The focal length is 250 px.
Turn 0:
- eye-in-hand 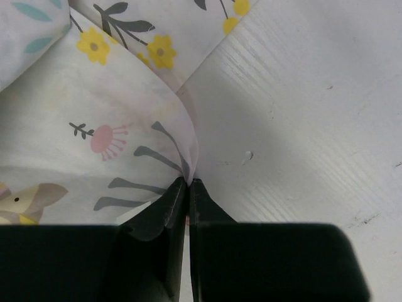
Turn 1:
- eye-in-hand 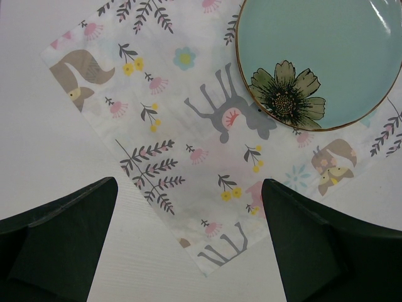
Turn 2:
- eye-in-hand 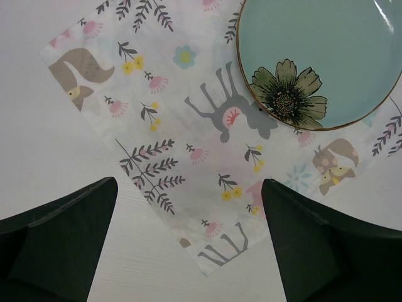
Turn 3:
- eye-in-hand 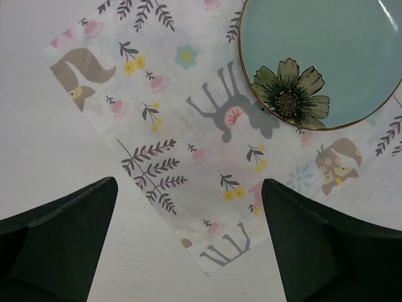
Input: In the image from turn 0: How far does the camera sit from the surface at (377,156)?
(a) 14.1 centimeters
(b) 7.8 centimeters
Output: a
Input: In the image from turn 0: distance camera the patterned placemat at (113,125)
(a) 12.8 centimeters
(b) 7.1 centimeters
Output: a
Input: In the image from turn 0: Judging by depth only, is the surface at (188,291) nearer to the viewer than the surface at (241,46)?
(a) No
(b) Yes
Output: a
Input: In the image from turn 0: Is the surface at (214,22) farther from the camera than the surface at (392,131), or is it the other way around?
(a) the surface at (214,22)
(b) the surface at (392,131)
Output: b
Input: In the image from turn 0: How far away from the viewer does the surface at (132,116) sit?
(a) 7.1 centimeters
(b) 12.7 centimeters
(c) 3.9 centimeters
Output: b
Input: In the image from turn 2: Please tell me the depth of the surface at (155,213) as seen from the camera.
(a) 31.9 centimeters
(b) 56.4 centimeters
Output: a
